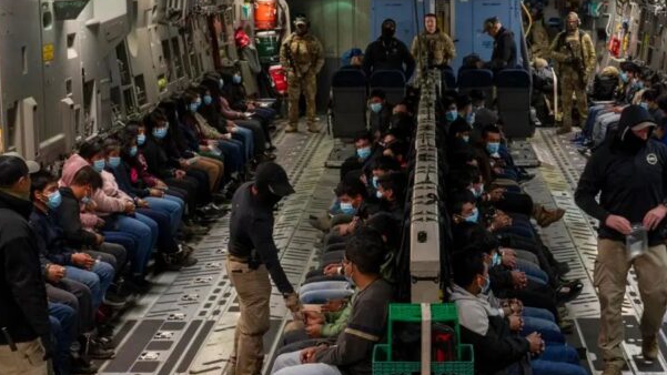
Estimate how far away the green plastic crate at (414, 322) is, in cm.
810.2
